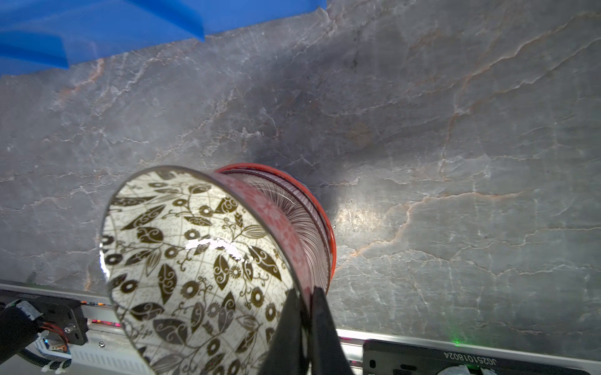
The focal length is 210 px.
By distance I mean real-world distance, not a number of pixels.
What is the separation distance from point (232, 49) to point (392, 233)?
20.7 cm

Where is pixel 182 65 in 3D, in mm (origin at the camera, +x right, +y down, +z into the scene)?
(-111, -99, 193)

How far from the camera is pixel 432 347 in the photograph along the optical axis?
21.2 centimetres

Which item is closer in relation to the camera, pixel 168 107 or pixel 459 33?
pixel 459 33

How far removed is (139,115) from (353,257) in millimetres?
254

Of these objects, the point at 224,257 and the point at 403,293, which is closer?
the point at 224,257

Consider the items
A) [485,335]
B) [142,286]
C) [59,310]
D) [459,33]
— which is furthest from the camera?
[59,310]

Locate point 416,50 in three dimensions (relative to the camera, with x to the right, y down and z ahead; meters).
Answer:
(0.083, -0.090, 0.155)

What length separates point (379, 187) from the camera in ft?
0.602

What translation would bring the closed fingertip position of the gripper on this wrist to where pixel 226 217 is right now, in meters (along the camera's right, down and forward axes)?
(-0.050, -0.028, 0.044)

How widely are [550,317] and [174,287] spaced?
303 millimetres

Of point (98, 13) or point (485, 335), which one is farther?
point (485, 335)

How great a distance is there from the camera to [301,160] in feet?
0.630

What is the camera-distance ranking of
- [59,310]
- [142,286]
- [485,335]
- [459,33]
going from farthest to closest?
1. [59,310]
2. [485,335]
3. [459,33]
4. [142,286]

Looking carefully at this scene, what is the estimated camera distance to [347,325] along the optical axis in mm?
225

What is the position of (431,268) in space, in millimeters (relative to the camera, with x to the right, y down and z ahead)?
(115, 75, 192)

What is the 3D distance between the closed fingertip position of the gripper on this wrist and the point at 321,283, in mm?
19

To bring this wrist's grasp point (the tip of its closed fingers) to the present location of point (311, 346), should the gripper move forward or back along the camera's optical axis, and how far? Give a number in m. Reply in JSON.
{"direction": "back", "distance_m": 0.027}

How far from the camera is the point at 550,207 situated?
162 millimetres

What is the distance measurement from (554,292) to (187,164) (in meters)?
0.348

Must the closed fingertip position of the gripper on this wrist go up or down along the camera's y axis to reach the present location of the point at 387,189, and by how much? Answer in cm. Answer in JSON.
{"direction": "up", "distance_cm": 4.3}

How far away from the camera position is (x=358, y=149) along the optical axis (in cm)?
18.0

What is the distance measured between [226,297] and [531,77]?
0.253 m

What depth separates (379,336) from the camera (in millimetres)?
222

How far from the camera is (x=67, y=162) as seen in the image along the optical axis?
251mm

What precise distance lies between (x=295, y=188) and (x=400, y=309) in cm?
16.9

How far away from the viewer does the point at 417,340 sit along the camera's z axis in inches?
8.39
